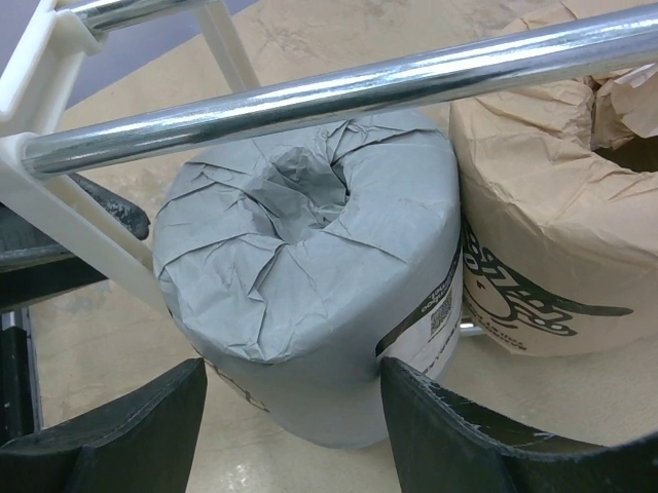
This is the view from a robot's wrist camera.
Give the depth of point column 250, row 276 relative to the camera. Use millimeters. Answer in a sentence.
I'd estimate 122 millimeters.
Camera distance of point column 118, row 47, in millimeters? Answer in a sentence.
The camera is 469 millimeters from point column 118, row 47.
How far off is point column 490, row 363 from whoever took this picture, in millimeters? Tell me briefly.
240 millimeters or so.
Could you tell me how far apart point column 192, row 25 and point column 78, row 381 really are, in millimeters? Answer in a sentence.
My estimate is 375 millimeters.
Using depth, how far is point column 118, row 47 from point column 250, row 276, in millimeters? Tell me briefly.
approx 462 millimeters
Is it point column 336, row 27 or point column 604, row 62 that's closer to the camera? Answer in a sentence.
That's point column 604, row 62.
Does point column 78, row 381 lie farther from the camera than point column 192, row 25?
No
